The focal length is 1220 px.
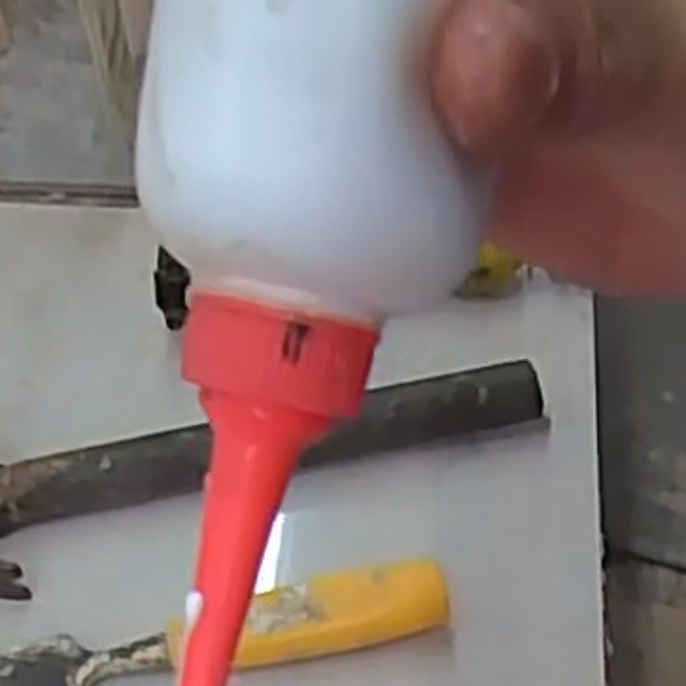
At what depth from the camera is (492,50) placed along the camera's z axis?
0.161 meters

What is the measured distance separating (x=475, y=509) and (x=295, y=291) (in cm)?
37.0

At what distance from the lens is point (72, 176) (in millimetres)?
712

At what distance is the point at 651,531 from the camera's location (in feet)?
4.622

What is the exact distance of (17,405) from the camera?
57.9 cm

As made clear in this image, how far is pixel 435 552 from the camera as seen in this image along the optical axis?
0.509 meters

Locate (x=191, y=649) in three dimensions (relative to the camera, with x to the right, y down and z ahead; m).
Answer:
(-0.024, 0.048, 0.186)

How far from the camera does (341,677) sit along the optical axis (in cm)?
46.7

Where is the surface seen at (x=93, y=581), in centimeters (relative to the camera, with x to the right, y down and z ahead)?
(-10.7, 10.3, 51.0)

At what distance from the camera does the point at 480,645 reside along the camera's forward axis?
48.9 centimetres

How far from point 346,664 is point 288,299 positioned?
323 millimetres

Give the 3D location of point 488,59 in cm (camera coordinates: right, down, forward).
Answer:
(1.8, -3.5, 16.2)

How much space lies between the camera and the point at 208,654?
0.187 meters

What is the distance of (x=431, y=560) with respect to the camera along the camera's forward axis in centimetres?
49.2
